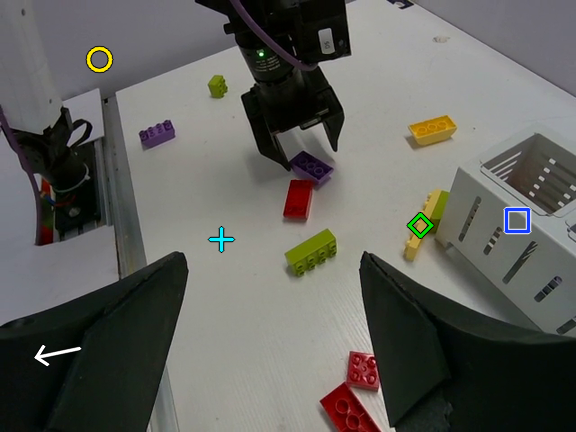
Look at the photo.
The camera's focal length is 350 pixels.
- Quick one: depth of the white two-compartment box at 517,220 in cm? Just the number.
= 30.7
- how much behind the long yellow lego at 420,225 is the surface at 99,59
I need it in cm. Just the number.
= 34.1
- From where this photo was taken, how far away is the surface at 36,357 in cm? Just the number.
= 6.0
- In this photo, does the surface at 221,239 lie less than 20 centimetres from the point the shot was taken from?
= No
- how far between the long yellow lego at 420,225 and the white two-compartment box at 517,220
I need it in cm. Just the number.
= 12.4
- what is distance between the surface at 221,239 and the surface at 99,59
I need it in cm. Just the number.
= 56.4
